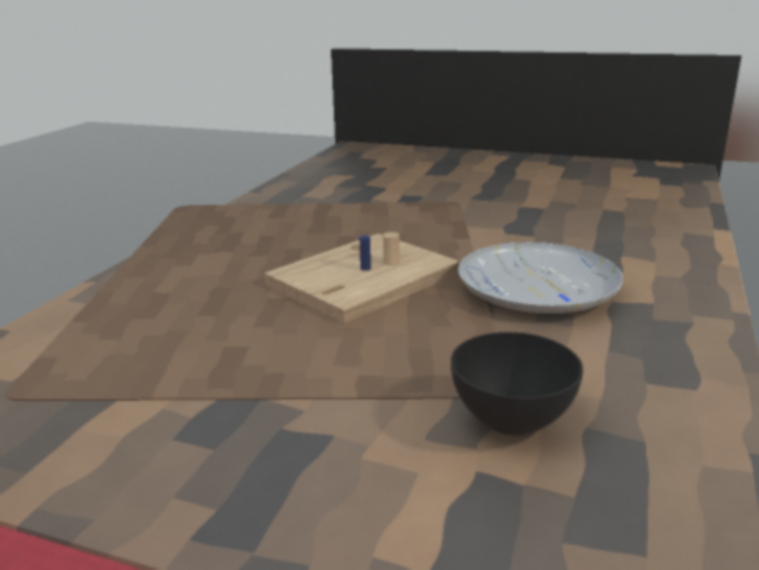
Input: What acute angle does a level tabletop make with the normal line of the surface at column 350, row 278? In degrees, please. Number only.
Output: 89
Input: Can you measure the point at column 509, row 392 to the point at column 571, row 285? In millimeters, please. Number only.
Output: 235
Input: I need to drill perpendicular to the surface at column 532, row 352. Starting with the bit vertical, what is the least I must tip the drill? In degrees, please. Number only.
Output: 76
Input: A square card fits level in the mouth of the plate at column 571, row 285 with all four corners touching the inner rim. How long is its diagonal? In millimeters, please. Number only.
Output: 167
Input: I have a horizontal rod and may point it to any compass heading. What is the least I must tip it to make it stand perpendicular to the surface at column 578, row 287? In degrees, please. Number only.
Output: 90
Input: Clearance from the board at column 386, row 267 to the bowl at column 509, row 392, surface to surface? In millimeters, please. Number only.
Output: 168
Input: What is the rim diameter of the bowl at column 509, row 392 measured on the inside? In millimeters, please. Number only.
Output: 93
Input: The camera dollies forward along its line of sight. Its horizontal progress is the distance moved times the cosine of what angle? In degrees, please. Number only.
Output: 24
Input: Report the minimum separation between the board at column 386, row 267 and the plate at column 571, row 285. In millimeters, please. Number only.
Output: 10
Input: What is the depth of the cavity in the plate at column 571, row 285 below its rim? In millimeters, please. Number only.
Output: 20
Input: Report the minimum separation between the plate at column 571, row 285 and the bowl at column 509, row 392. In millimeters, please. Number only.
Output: 113
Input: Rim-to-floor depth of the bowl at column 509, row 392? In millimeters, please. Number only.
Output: 45
